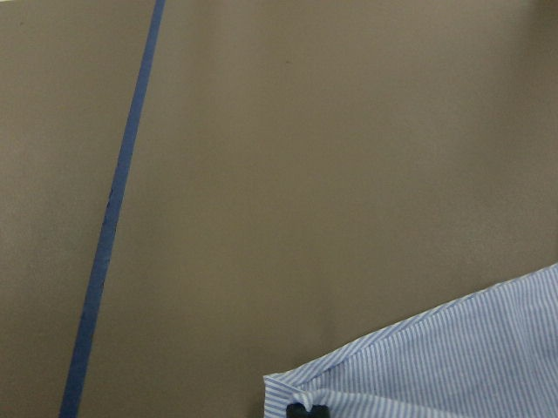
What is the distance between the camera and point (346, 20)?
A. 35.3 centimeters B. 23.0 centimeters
A
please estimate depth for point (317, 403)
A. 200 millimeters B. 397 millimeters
A
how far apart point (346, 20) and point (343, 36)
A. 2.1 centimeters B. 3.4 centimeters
A
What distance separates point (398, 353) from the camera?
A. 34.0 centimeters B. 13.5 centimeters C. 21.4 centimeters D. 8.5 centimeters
C
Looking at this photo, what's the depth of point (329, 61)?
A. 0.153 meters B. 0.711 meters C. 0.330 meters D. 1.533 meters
C
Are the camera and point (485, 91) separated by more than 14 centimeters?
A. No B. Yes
B
